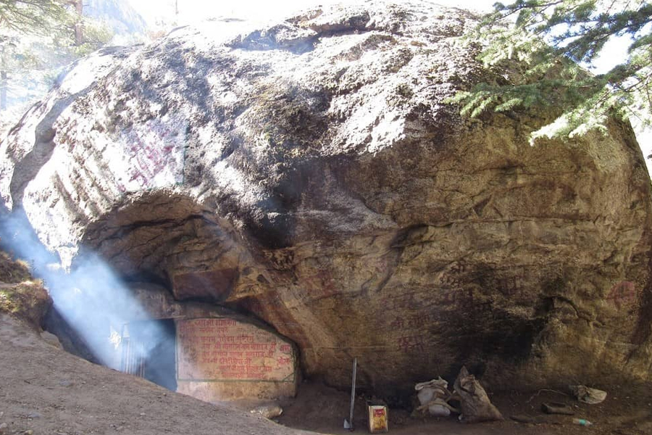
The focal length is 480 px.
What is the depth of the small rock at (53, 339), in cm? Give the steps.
Edge pixels: (40, 334), (62, 345)
True size: about 31.3 cm
Size in pixels = sqrt((62 - 40)^2 + (345 - 334)^2) = 25 px
Depth = focal length * true size / size in pixels = 480 * 31.3 / 25 = 601.0 cm
